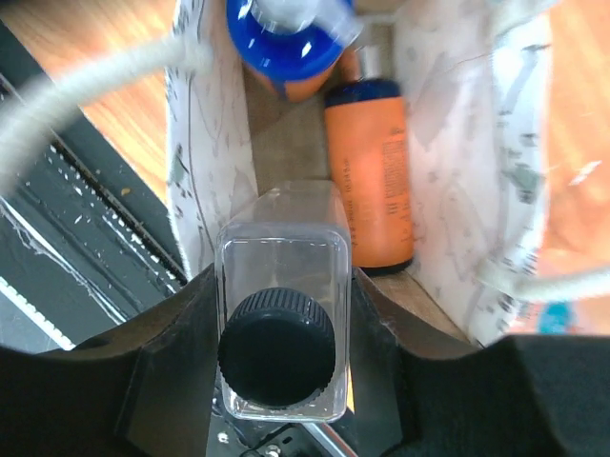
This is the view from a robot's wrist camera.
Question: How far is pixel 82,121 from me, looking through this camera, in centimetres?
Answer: It's about 29.5 centimetres away.

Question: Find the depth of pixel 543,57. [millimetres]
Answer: It's about 142 millimetres away.

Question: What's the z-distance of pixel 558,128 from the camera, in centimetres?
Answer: Looks like 29.9 centimetres.

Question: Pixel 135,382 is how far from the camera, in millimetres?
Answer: Roughly 61 millimetres from the viewpoint.

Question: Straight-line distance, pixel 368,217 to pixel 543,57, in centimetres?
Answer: The distance is about 14.2 centimetres.

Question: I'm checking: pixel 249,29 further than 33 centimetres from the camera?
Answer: no

